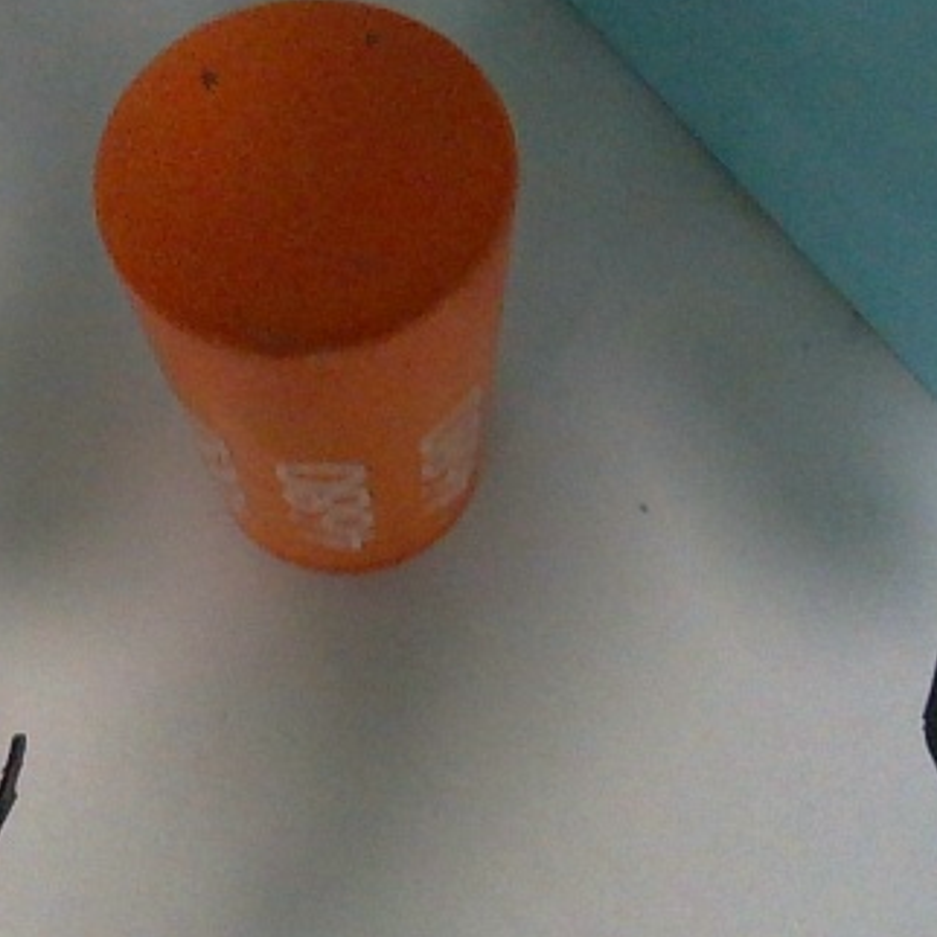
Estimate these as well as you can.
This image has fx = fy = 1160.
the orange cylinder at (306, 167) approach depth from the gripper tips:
43 mm
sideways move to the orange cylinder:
9 mm left
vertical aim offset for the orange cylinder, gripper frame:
34 mm up
